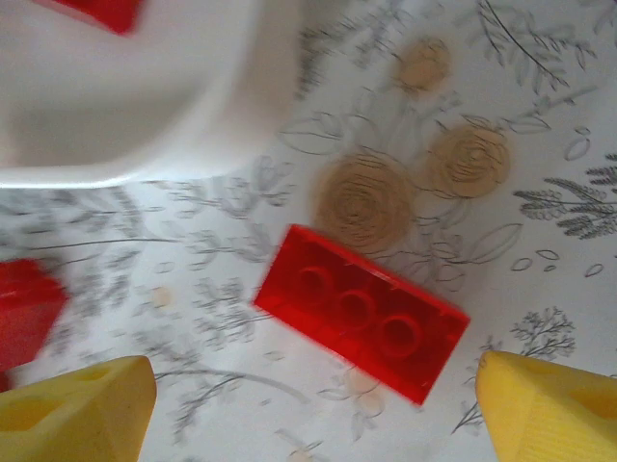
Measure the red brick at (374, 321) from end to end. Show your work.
Real size ≈ 6.3 cm
Endpoints: (272, 264), (446, 362)
Size in the image = √((446 - 272)² + (362 - 264)²) = 200 px
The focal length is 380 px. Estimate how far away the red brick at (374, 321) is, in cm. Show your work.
Depth = focal length · real size / size in the image = 380 · 6.3 / 200 = 12.0 cm
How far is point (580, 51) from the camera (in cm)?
12.4
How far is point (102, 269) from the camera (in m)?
0.174
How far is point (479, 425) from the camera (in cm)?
13.0
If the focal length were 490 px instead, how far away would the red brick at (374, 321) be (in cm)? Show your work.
Depth = focal length · real size / size in the image = 490 · 6.3 / 200 = 15.4 cm
